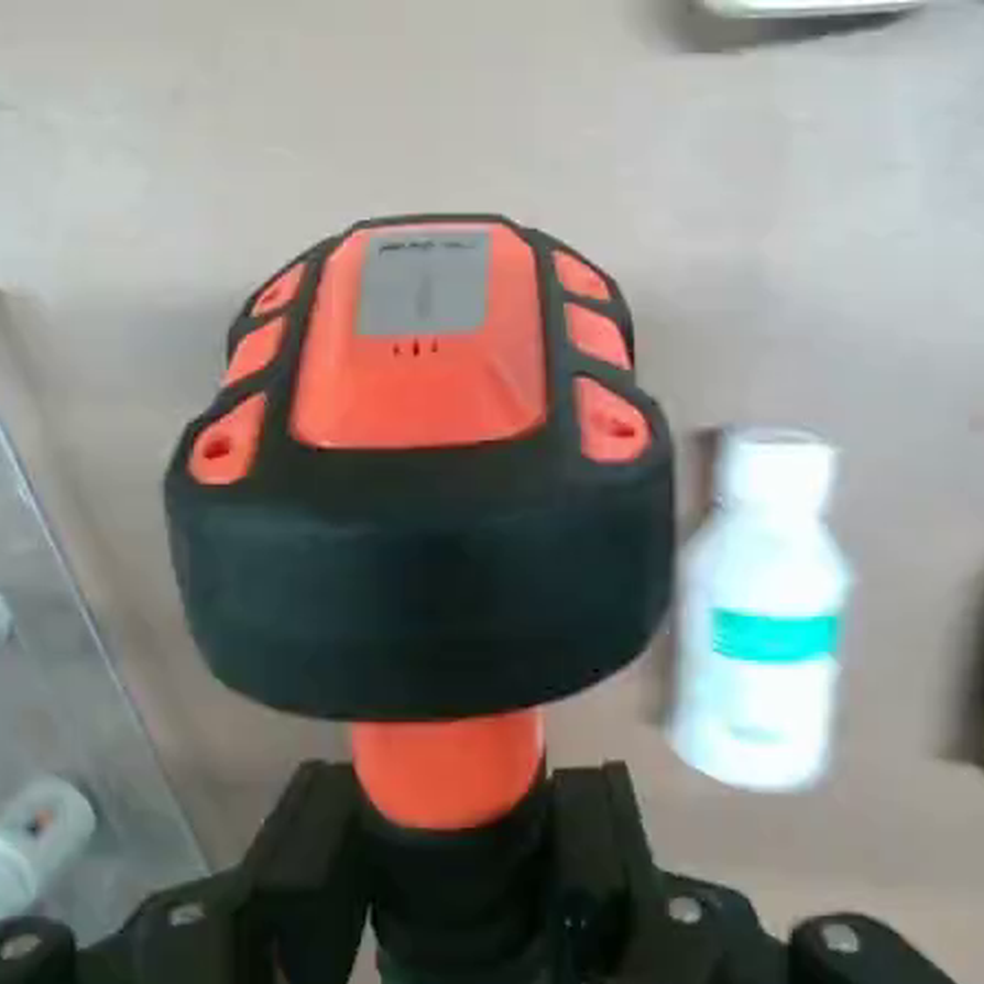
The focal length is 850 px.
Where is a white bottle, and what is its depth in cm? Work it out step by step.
Position in the image: (762, 566)
Edges: (742, 787), (782, 433)
Span in pixels = √((782 − 742)² + (787 − 433)²) = 356 px
Physical span ≈ 10.1 cm
Depth = focal length × physical span ÷ span in pixels = 850 × 10.1 ÷ 356 = 24.1 cm
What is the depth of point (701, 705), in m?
0.247
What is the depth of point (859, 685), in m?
0.278
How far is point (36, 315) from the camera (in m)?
0.266
